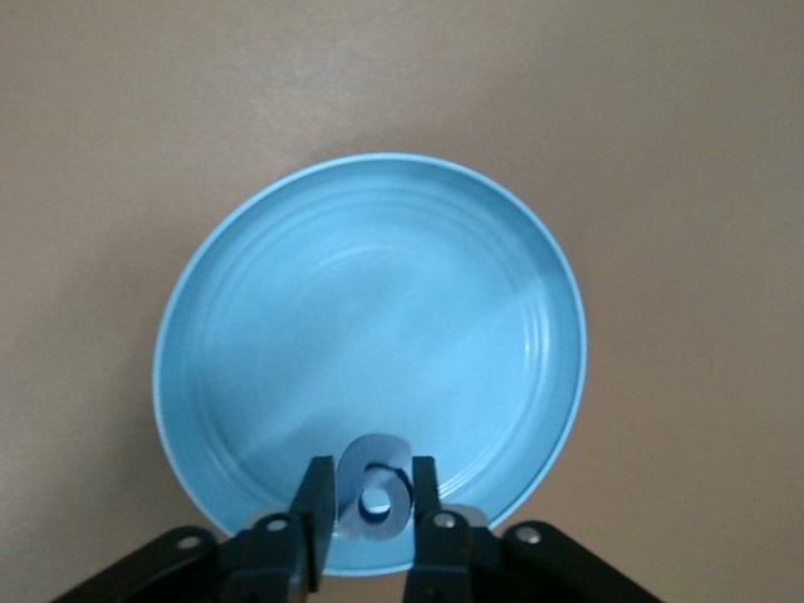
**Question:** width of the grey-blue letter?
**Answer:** 2.3 cm.

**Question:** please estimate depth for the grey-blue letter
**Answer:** 14.4 cm.

